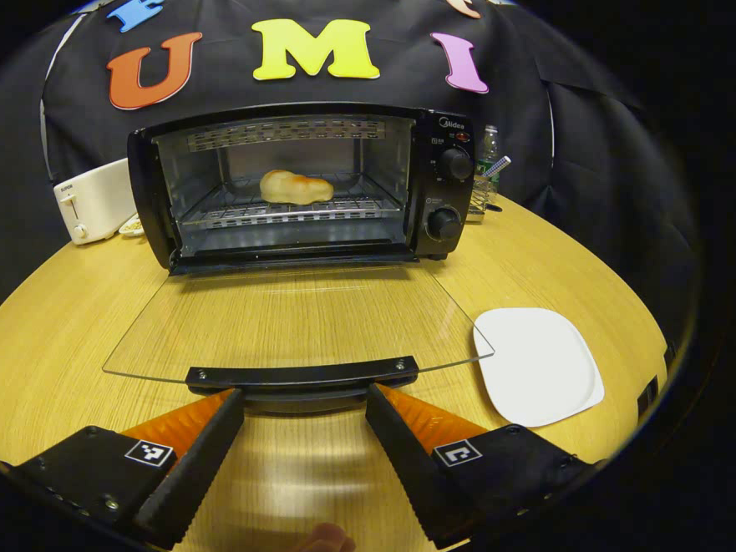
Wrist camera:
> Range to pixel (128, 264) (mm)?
254 mm from the camera.
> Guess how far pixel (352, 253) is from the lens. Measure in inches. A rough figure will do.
It's 10 in away.
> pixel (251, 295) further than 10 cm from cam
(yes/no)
Yes.
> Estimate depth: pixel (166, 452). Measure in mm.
The camera is 50 mm from pixel (166, 452).
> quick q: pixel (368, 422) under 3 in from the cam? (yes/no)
No.
